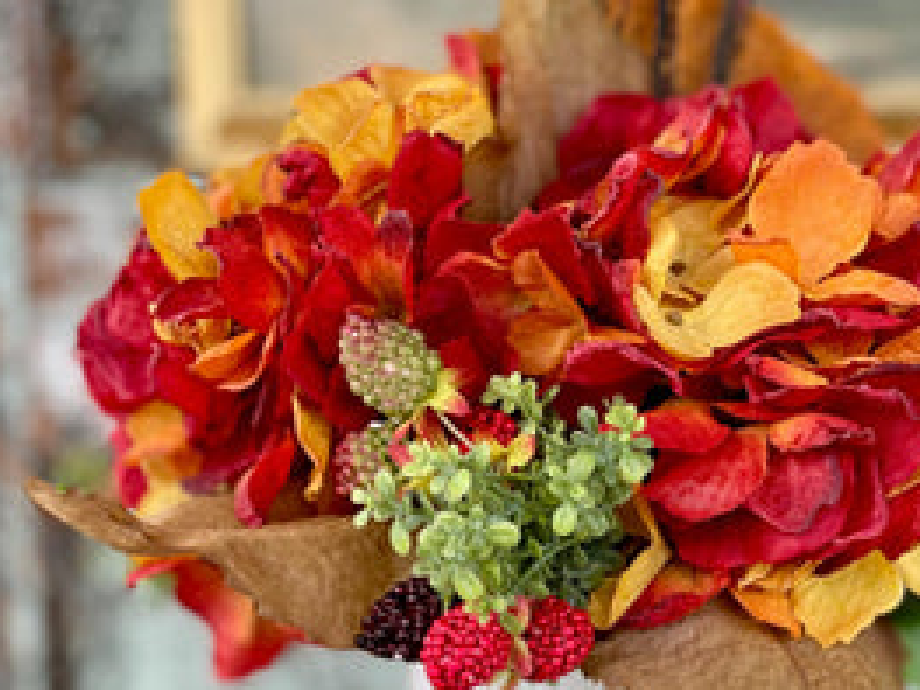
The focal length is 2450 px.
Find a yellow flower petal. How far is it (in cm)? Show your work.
Position in the image: (722, 313)
Edges: (648, 330), (795, 292)
Size in the image = √((795 − 648)² + (330 − 292)²) = 152 px
Actual size ≈ 3.7 cm
Depth = focal length × actual size ÷ size in the image = 2450 × 3.7 ÷ 152 = 59.6 cm
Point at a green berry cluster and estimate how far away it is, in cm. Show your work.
Position in the image: (515, 502)
Edges: (358, 523), (652, 457)
Size in the image = √((652 − 358)² + (523 − 457)²) = 301 px
Actual size ≈ 7.3 cm
Depth = focal length × actual size ÷ size in the image = 2450 × 7.3 ÷ 301 = 59.4 cm
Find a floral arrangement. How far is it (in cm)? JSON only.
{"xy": [585, 383], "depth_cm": 61.0}
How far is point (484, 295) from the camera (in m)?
0.620
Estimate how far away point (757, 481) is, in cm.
60.0
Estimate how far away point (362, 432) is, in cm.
61.9
